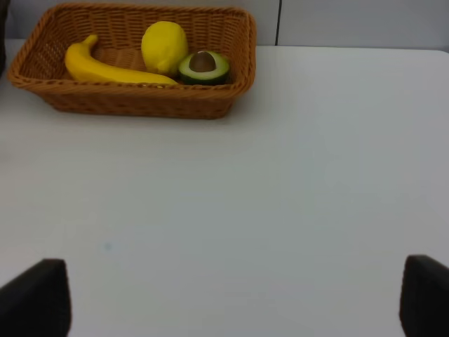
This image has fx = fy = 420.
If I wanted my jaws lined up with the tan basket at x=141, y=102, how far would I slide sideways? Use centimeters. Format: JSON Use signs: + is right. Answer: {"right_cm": -10.4}
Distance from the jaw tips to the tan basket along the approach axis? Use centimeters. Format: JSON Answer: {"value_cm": 41.1}
